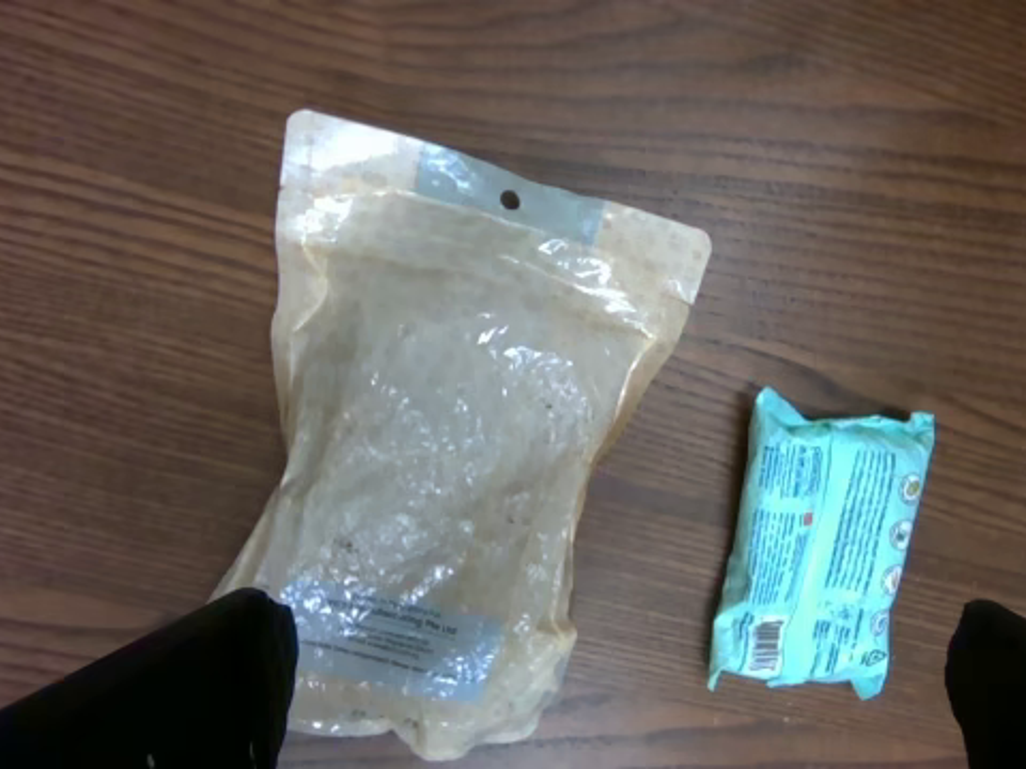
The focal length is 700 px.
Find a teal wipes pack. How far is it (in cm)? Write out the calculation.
Position in the image: (836, 468)
Opposite edges: (737, 536), (901, 566)
Size in the image = √((901 − 737)² + (566 − 536)²) = 167 px
True size ≈ 7.0 cm
Distance = focal length × true size / size in the image = 700 × 7.0 / 167 = 29.3 cm
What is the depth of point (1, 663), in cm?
26.7
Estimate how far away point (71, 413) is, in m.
0.26
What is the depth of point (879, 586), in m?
0.28
